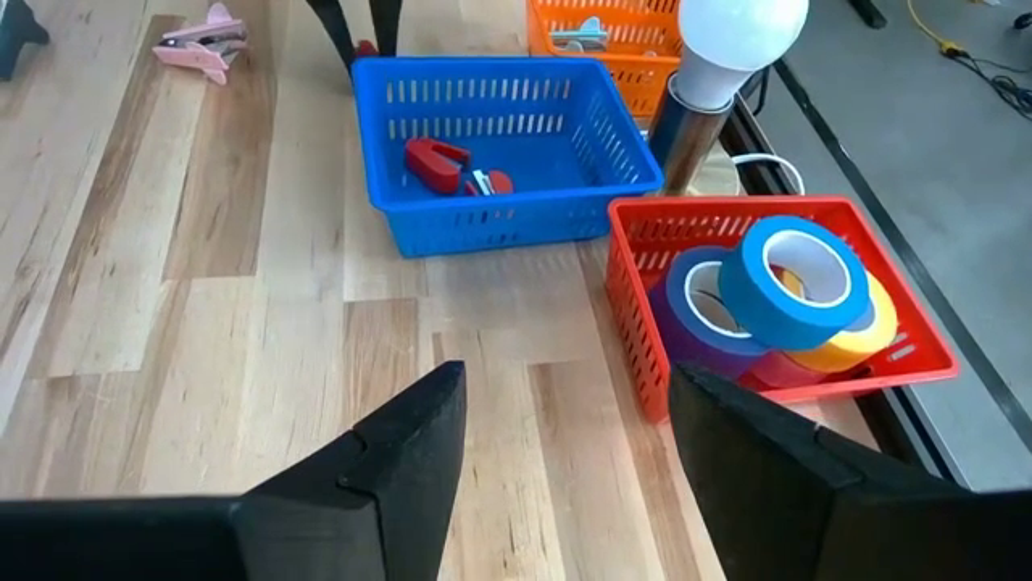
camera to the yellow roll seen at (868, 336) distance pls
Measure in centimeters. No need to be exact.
25
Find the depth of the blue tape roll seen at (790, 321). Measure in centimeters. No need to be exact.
22
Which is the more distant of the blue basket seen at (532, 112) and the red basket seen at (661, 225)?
blue basket
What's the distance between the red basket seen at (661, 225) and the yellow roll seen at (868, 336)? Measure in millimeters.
114
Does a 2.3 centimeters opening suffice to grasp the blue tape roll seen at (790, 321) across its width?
No
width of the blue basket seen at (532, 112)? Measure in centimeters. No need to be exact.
15
